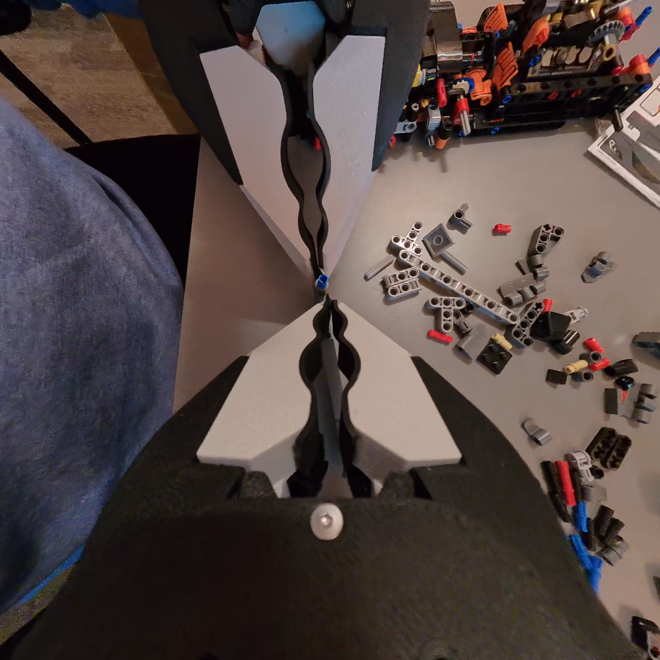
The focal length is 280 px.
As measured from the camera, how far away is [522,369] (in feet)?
0.59

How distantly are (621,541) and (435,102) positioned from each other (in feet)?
0.96

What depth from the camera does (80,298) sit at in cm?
17.0

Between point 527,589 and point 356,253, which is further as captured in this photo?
point 356,253

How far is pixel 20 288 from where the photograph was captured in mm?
144

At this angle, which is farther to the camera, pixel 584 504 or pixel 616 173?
pixel 616 173

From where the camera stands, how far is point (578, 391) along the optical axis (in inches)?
6.95

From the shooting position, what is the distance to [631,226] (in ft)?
0.64

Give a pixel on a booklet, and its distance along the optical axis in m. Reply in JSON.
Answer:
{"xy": [632, 153], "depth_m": 0.201}

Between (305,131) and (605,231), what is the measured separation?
22.6 cm

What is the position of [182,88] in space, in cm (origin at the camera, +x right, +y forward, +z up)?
(-5.2, 9.7, 8.5)

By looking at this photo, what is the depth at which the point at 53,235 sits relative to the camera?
16.4cm

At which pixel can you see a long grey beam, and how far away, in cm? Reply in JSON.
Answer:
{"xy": [460, 285], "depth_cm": 18.1}

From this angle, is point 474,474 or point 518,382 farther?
point 518,382

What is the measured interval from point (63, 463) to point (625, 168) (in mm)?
420

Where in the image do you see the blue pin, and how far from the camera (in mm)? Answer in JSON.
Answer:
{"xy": [321, 282], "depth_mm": 146}

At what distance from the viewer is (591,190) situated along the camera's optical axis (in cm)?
20.0

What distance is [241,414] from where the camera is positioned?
2.91 inches

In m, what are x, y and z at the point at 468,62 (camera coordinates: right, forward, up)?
(0.089, 0.178, 0.172)

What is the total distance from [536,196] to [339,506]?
0.24 metres
